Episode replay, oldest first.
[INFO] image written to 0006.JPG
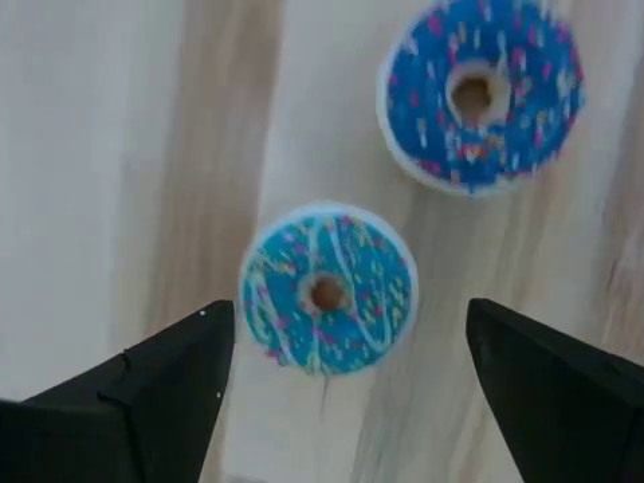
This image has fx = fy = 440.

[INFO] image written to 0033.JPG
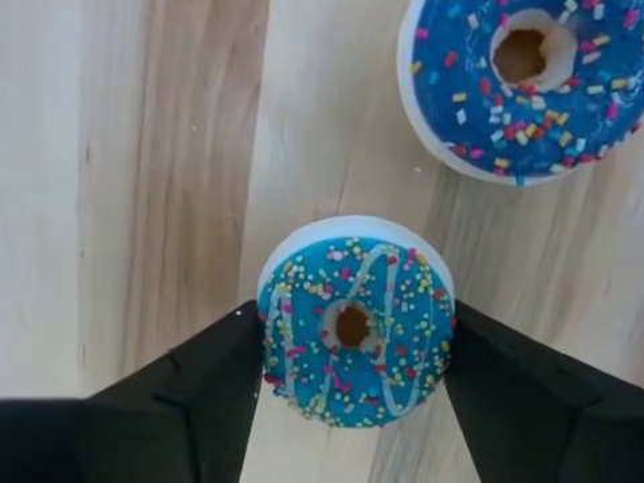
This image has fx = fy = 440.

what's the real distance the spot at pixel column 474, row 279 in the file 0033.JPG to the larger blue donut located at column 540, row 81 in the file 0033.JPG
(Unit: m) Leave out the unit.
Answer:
0.046
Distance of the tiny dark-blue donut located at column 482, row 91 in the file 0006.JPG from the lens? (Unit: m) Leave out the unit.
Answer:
0.103
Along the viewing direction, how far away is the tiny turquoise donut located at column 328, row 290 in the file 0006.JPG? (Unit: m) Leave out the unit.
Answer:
0.101
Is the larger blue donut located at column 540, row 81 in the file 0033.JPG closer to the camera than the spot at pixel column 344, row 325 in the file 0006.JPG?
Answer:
yes
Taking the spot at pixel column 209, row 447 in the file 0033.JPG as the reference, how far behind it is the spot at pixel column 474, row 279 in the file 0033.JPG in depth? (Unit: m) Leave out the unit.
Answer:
0.040
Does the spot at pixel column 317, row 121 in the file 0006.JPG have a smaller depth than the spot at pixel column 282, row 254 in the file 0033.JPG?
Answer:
no
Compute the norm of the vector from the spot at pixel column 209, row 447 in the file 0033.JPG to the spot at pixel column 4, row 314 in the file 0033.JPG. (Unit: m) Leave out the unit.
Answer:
0.086
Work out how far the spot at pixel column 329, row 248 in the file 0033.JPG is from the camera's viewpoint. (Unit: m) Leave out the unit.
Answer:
0.083
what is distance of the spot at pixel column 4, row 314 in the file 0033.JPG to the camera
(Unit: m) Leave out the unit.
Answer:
0.115
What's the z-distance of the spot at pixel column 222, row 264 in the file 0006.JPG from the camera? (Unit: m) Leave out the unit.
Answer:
0.128
